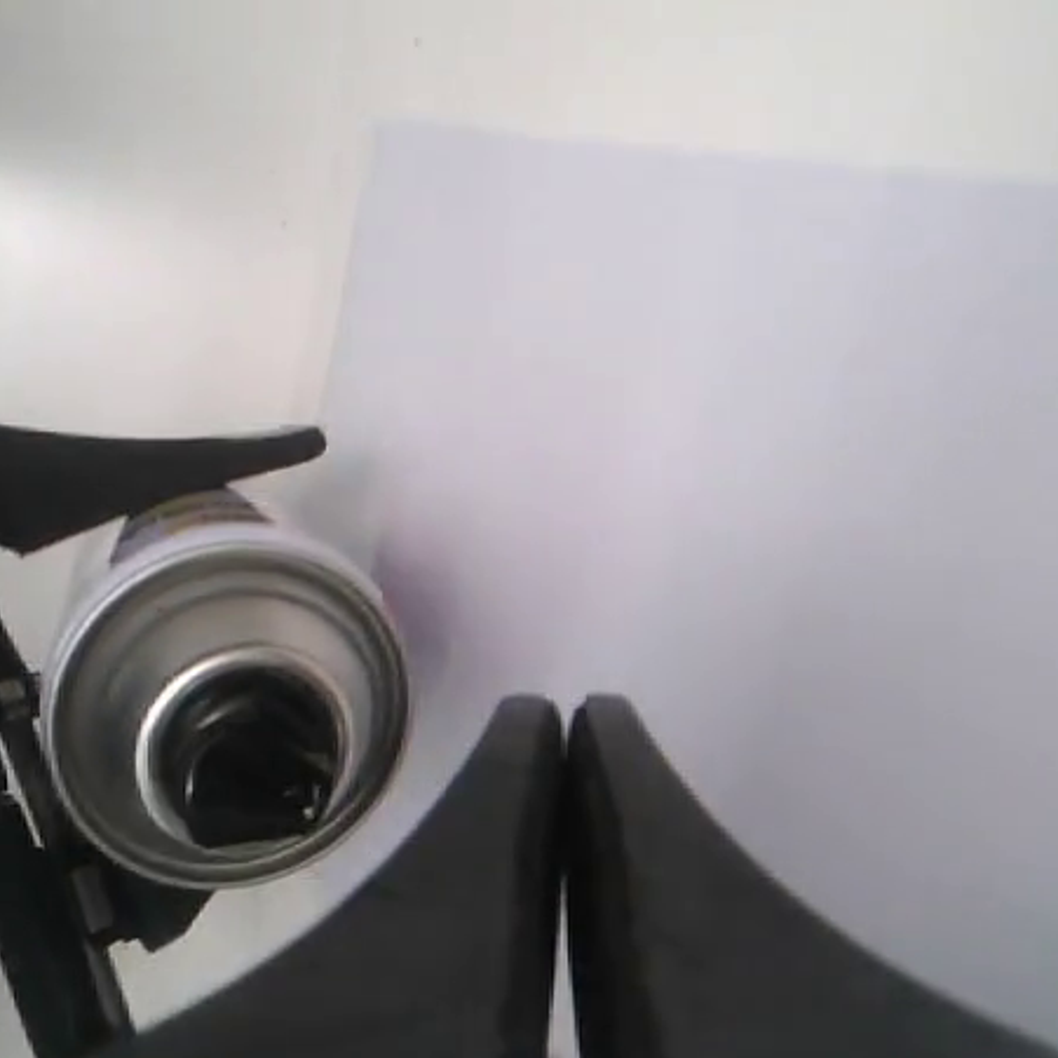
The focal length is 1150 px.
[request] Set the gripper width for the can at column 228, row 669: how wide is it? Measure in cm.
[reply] Around 7.0 cm
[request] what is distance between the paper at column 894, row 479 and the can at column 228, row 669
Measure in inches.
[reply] Around 4.8 in
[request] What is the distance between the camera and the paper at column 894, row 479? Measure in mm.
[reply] Around 190 mm
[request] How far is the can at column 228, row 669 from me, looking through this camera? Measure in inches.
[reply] Around 8.4 in
